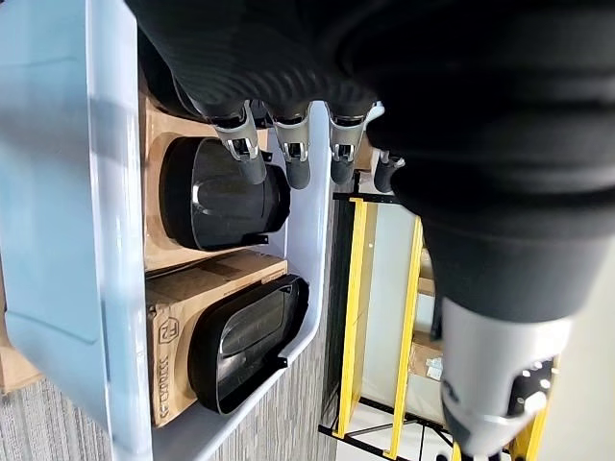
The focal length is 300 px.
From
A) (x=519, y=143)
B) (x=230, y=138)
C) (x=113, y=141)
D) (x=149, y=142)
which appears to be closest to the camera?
(x=519, y=143)

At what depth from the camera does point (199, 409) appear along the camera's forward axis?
1.191ft

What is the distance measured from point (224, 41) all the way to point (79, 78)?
0.234m

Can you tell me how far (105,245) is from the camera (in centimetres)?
23.2

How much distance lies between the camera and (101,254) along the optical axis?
23.4 cm

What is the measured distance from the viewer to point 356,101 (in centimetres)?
9.7

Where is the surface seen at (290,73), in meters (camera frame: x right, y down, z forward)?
(-0.006, -0.045, 0.077)

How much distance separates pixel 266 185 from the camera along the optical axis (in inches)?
19.72

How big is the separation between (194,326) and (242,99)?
30.3 centimetres

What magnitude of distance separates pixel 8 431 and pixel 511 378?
746 mm

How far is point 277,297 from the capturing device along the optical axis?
471 millimetres

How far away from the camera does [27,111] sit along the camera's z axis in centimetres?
27.3

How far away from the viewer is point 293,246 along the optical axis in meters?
0.591

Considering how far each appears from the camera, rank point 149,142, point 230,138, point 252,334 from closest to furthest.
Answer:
point 230,138, point 149,142, point 252,334

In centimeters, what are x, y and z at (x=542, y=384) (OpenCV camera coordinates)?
(4.7, 2.8, 6.2)

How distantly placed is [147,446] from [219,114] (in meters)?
0.300

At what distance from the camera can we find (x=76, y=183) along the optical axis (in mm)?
247

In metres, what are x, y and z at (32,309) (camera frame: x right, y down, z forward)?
(-0.301, 0.066, 0.322)

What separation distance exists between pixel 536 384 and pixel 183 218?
319mm

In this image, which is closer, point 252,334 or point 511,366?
point 511,366

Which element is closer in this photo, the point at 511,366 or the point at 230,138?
the point at 511,366

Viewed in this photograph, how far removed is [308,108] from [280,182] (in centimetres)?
40.2

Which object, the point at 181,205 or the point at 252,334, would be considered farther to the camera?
the point at 252,334
